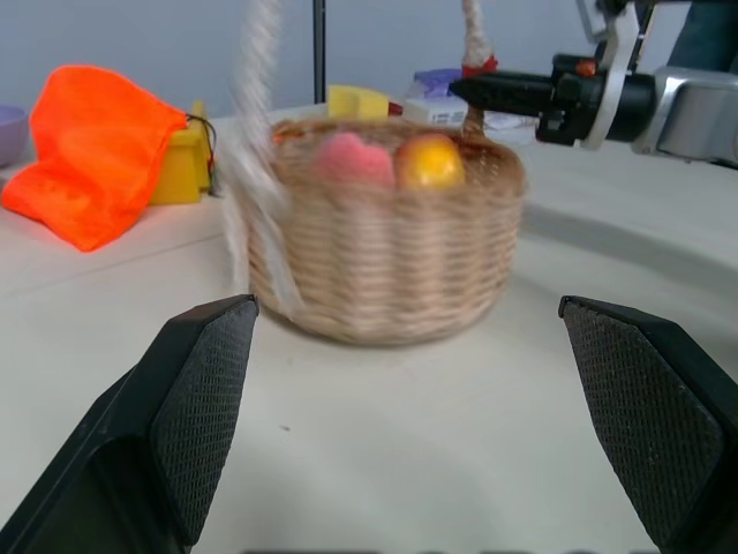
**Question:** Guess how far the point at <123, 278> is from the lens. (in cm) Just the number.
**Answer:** 35.2

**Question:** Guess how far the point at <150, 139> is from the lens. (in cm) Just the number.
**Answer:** 42.7

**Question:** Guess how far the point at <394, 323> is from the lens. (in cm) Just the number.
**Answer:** 27.9

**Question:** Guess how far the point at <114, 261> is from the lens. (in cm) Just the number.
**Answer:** 37.4

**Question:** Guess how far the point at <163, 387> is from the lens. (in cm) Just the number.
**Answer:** 6.3

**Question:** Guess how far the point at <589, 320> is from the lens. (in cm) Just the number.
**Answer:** 8.5

